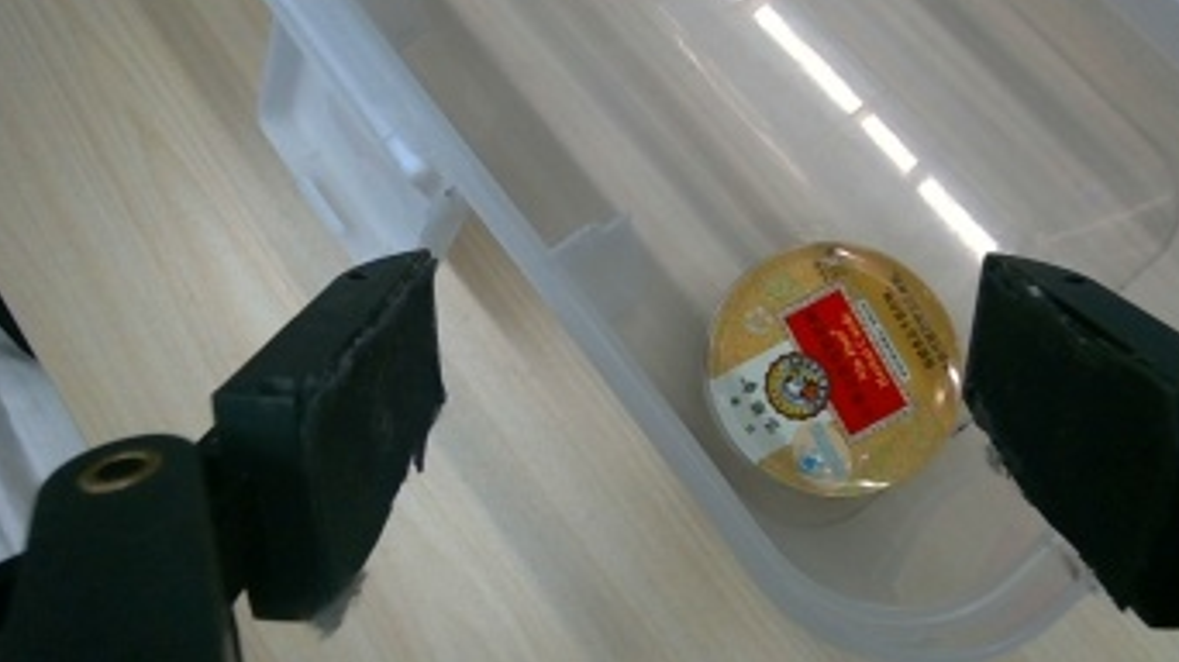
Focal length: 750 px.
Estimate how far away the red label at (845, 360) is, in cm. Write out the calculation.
Actual size ≈ 3.7 cm
Opposite edges: (811, 300), (880, 419)
Size in the image = √((880 − 811)² + (419 − 300)²) = 138 px
Depth = focal length × actual size ÷ size in the image = 750 × 3.7 ÷ 138 = 20.1 cm
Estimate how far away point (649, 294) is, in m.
0.239
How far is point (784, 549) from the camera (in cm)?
22.0
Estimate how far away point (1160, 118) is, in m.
0.244
